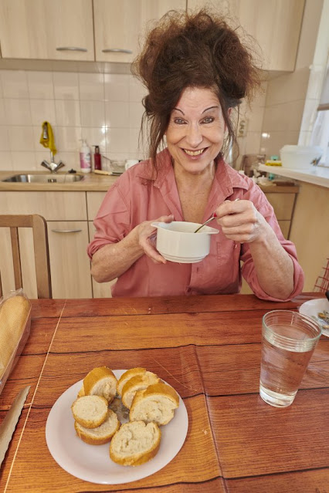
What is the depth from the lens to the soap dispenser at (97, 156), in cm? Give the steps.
Opposite edges: (97, 145), (97, 170)
Actual span across the line of sight: about 20.2 cm
Span in the image = 170 - 145 = 25 px
Focal length: about 320 px
Distance = focal length * actual span / span in the image = 320 * 20.2 / 25 = 258.6 cm
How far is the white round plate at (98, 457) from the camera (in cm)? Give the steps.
Opposite edges: (45, 430), (188, 430)
Actual span across the line of sight: about 20.7 cm
Span in the image = 188 - 45 = 143 px
Distance = focal length * actual span / span in the image = 320 * 20.7 / 143 = 46.3 cm
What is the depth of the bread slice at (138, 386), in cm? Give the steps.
Opposite edges: (122, 404), (155, 373)
Actual span across the line of sight: about 7.4 cm
Span in the image = sqrt((155 - 122)^2 + (404 - 373)^2) = 45 px
Distance = focal length * actual span / span in the image = 320 * 7.4 / 45 = 52.6 cm
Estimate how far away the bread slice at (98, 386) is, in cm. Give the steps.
Opposite edges: (108, 368), (108, 402)
Actual span across the line of sight: about 5.9 cm
Span in the image = 402 - 368 = 34 px
Distance = focal length * actual span / span in the image = 320 * 5.9 / 34 = 55.5 cm
